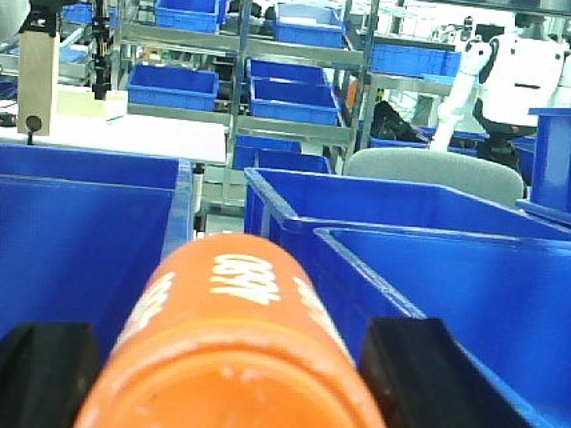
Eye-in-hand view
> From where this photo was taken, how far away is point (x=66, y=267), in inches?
24.1 in
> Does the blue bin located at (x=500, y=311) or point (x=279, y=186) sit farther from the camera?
point (x=279, y=186)
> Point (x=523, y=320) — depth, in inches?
28.0 in
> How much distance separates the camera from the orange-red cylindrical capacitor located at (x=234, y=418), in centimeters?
8.7 cm
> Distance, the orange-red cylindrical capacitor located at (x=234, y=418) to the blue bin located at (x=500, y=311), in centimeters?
65.8 cm
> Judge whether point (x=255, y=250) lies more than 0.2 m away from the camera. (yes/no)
no
